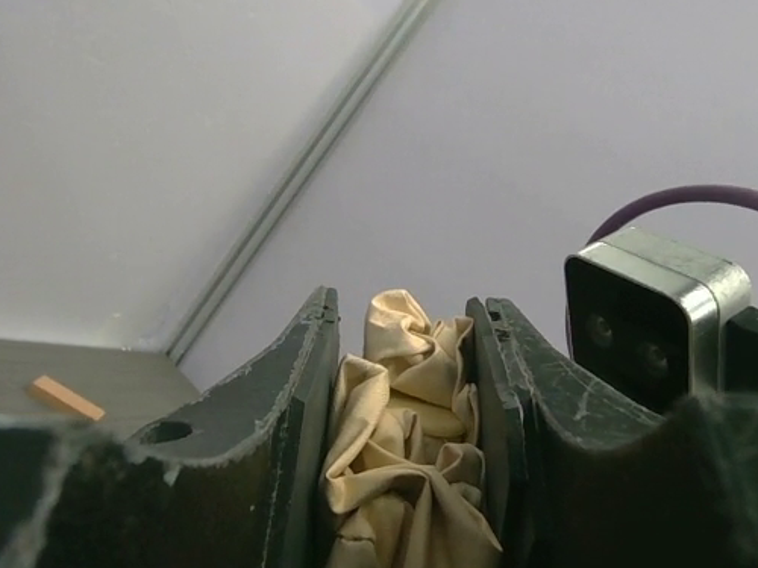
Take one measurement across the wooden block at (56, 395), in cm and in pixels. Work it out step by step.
Actual span ≈ 7.8 cm
Edge pixels: (32, 381), (97, 420)
Span in pixels = sqrt((97 - 32)^2 + (420 - 381)^2) = 76 px
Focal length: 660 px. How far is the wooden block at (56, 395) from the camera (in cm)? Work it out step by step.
Distance = focal length * actual span / span in pixels = 660 * 7.8 / 76 = 67.7 cm
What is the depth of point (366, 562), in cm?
8.9
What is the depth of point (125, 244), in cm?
82.5
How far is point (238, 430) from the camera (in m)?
0.076
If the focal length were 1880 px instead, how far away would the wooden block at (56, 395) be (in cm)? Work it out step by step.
Distance = focal length * actual span / span in pixels = 1880 * 7.8 / 76 = 192.9 cm
